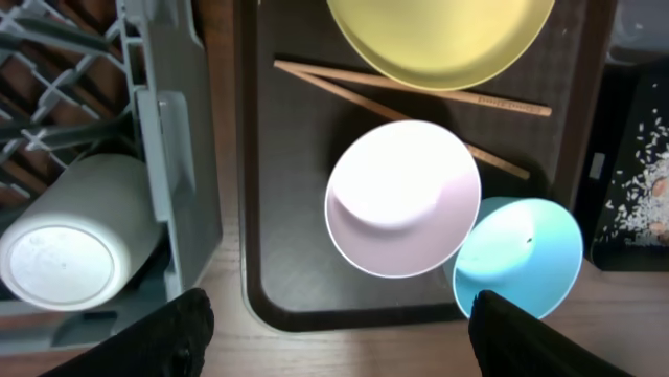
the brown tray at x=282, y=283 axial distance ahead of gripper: 160 millimeters
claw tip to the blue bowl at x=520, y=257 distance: 299 millimeters
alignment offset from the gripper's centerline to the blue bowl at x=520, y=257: 179 millimeters to the right; 133 millimeters down
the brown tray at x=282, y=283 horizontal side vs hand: left
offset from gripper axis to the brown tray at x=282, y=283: 48 millimeters to the left; 133 millimeters down
